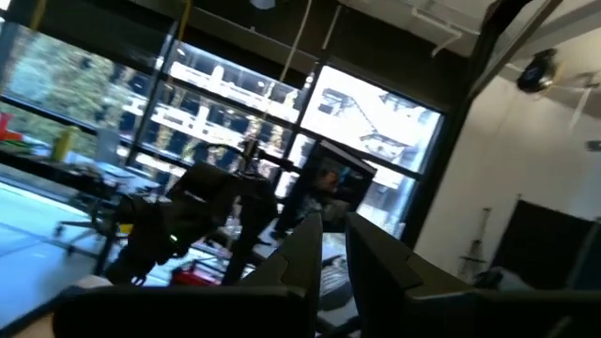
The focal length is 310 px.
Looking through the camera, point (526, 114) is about 3.31 meters away.
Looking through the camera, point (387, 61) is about 3.43 meters away.
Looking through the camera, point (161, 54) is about 3.32 meters away.
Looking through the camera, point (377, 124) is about 3.54 meters away.
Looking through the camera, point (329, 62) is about 3.40 meters away.
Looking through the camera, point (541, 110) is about 3.31 meters away.
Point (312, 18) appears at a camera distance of 3.34 meters.
